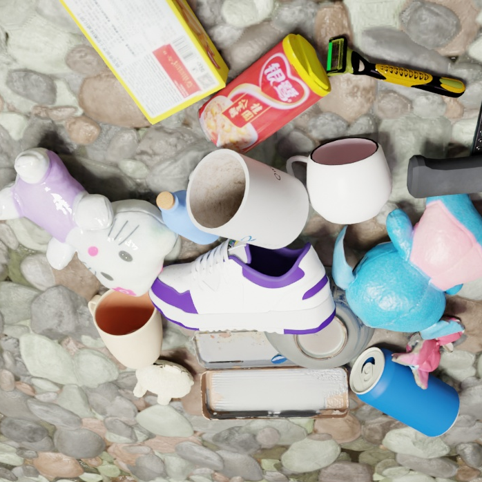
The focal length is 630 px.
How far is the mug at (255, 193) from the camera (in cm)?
65.9
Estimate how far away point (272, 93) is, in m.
0.596
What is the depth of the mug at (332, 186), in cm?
68.0
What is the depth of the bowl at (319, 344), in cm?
80.2
